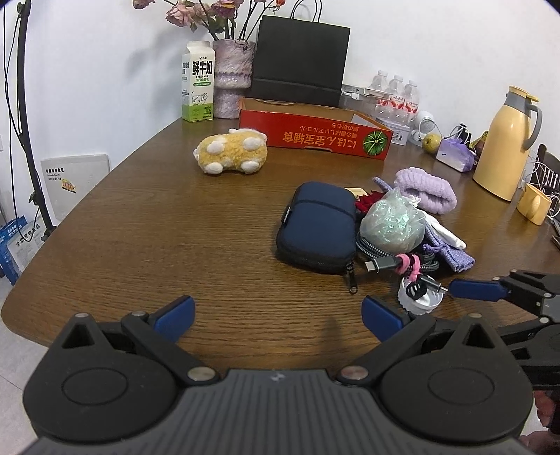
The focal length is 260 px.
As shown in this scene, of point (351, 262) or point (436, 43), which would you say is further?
point (436, 43)

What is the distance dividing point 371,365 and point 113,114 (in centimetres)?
104.4

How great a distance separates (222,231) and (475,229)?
15.27 inches

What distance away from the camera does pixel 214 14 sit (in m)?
0.51

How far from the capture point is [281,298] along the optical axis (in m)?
0.20

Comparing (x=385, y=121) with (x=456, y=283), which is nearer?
(x=456, y=283)

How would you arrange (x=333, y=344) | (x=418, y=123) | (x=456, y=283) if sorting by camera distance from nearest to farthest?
(x=333, y=344) → (x=456, y=283) → (x=418, y=123)

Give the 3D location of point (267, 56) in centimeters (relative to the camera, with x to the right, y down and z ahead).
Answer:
(-3.2, -49.1, 60.6)

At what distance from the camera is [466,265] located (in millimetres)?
236

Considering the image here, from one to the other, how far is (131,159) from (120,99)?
558 millimetres

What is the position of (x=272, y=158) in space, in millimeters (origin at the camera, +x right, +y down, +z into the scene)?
(-10, -132, 446)

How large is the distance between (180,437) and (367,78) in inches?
37.42

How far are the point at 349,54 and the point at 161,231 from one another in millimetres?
811

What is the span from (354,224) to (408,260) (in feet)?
0.25

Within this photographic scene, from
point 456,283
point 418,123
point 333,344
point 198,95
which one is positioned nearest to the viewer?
point 333,344

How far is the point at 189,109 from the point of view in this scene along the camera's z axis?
0.62 m

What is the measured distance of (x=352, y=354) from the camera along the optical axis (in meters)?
0.16

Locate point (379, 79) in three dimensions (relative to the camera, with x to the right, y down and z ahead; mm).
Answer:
(338, -516, 718)

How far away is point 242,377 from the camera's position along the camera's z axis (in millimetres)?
58

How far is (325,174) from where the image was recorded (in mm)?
413

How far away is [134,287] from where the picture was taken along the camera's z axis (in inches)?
7.28

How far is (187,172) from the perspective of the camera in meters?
0.36

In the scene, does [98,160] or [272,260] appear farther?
[98,160]
